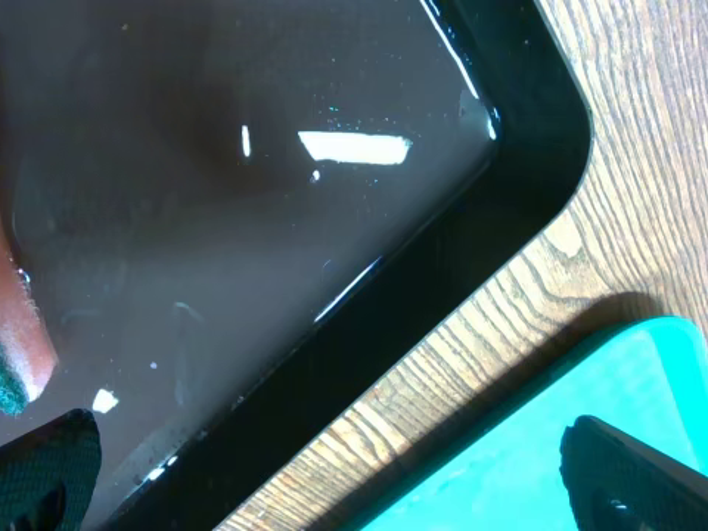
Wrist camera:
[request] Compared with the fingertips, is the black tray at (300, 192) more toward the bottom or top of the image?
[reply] Top
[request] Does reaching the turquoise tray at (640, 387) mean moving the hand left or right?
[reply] Right
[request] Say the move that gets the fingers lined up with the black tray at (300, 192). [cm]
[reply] 1.0 centimeters left; 2.4 centimeters up
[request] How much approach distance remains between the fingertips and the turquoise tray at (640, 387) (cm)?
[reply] About 14.8 centimeters
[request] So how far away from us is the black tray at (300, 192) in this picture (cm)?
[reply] About 16.1 centimeters
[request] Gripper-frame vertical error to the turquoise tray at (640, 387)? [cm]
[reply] 11.3 centimeters down
